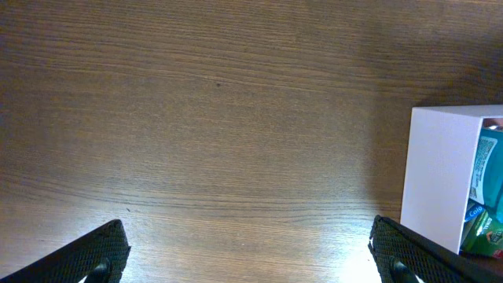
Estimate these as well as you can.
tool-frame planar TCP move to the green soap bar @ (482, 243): 274 mm right / 168 mm down
